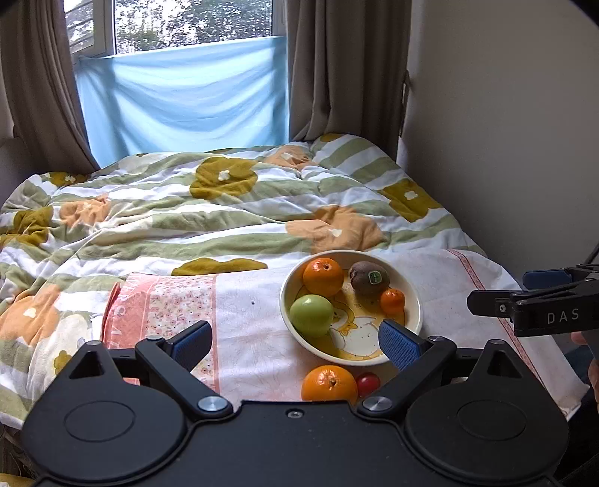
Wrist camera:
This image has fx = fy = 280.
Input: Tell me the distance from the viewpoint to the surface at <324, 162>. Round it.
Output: Looks like 1.17 m.
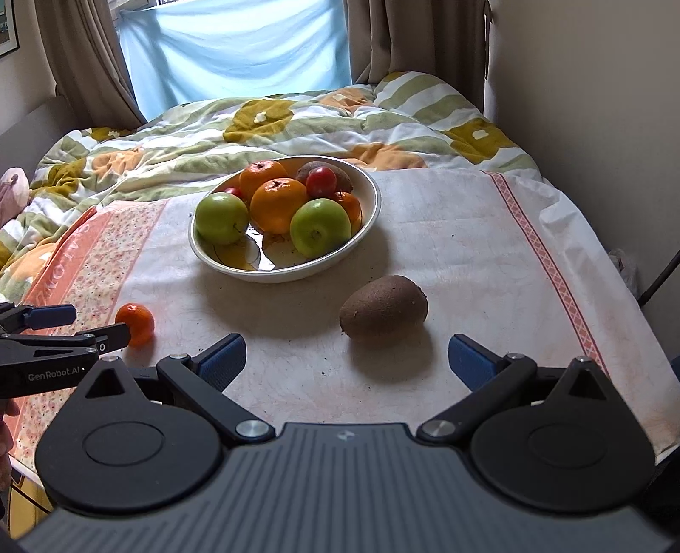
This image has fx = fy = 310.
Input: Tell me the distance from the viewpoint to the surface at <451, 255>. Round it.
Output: Looks like 0.29 m.
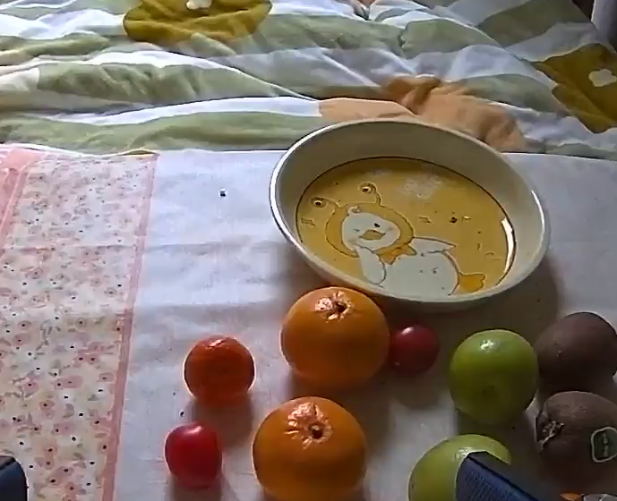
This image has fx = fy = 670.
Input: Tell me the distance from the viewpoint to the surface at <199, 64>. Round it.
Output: Looks like 0.97 m.
